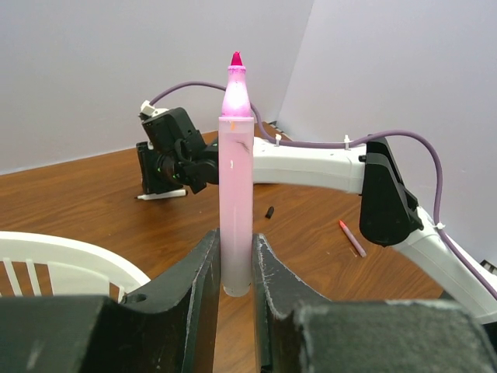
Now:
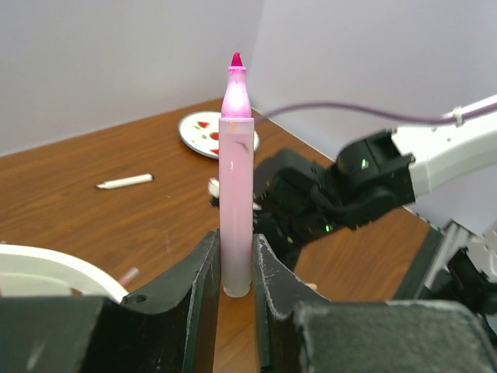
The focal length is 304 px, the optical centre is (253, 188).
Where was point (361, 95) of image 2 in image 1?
[393, 127]
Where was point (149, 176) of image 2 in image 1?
[183, 191]
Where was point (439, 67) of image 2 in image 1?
[473, 104]
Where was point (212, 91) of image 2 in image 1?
hidden
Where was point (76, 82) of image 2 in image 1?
[128, 102]
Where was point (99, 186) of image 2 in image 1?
[137, 196]
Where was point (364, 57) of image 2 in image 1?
[397, 92]
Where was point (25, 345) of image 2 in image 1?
on the gripper
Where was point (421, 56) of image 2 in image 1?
[454, 93]
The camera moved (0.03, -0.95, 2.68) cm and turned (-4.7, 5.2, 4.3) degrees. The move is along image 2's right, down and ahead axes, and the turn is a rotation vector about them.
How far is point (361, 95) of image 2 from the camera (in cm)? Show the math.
Same point in image 1: (393, 127)
Lens distortion: small
Corrected for the turn = (393, 127) rotated by (4.7, -5.2, -4.3) degrees = (358, 94)
Shift in x = 358 - 361 = -3 px, too small to triangulate
Estimated depth: about 78.9 cm
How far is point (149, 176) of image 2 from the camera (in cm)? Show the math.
Same point in image 1: (183, 191)
Lens distortion: small
Corrected for the turn = (183, 191) rotated by (4.7, -5.2, -4.3) degrees = (153, 172)
Shift in x = 153 - 149 = 4 px, too small to triangulate
Estimated depth: about 61.7 cm
